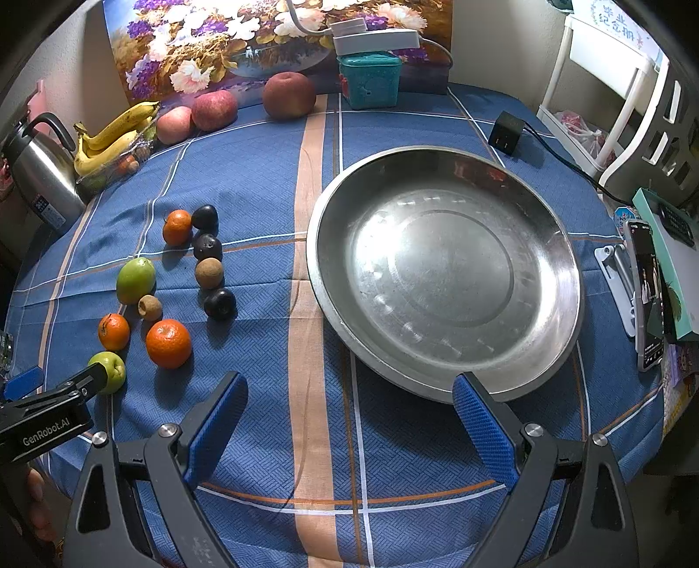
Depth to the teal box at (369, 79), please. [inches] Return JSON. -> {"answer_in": 11}
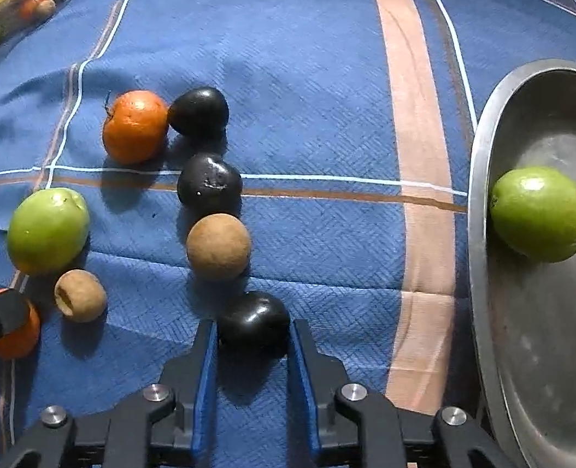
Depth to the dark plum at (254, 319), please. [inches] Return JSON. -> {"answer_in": 5}
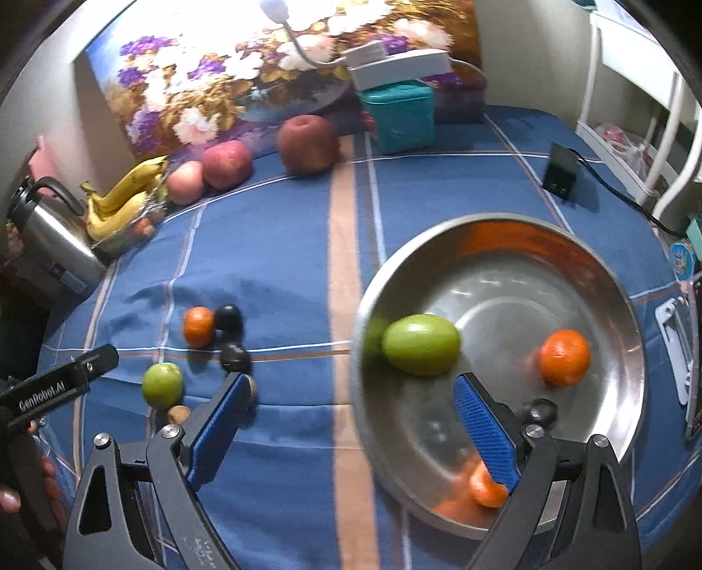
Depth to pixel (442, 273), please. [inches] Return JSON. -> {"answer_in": 8}
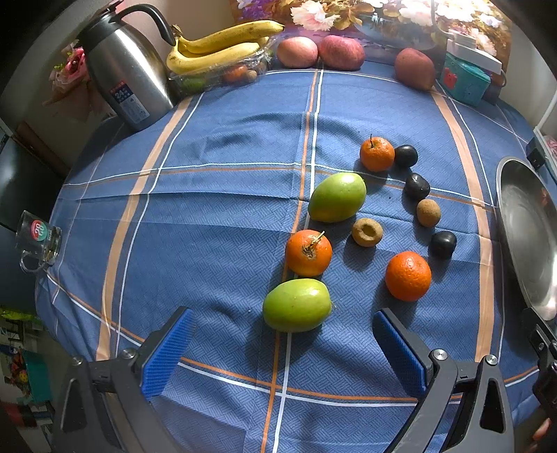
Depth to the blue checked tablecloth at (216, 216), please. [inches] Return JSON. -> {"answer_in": 8}
